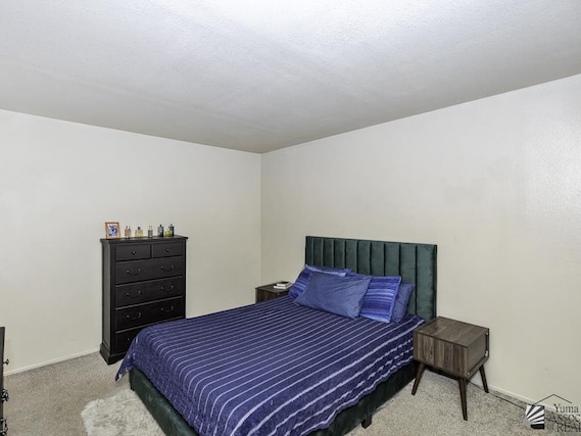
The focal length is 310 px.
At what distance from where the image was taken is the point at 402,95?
2576mm

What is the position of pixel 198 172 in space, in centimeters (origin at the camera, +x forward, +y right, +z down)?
(435, -129, -65)

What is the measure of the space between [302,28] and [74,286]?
3.49 m

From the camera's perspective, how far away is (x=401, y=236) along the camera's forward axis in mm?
3273

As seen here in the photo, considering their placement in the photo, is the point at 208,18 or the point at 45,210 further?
the point at 45,210

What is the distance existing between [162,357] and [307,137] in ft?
9.72

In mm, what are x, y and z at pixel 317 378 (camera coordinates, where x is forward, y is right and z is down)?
(1930, 168, 1007)

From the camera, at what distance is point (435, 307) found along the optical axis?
9.81ft

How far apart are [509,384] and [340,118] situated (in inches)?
112

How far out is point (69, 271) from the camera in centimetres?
338

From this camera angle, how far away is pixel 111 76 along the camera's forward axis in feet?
7.23

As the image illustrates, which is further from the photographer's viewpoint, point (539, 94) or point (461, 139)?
point (461, 139)

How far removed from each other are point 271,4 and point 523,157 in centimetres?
227

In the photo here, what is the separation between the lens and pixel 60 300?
3.33 meters

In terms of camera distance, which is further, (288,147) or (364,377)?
(288,147)

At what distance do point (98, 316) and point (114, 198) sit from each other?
137cm

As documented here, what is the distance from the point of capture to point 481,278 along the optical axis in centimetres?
270

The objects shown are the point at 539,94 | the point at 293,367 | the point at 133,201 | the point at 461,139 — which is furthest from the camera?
the point at 133,201

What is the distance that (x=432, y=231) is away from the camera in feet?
9.95

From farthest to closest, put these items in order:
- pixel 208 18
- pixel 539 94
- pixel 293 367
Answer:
pixel 539 94, pixel 293 367, pixel 208 18

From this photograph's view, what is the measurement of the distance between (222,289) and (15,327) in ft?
7.48

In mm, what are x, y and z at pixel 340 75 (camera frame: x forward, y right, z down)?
(2180, 357, -1015)

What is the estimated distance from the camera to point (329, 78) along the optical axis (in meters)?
2.23
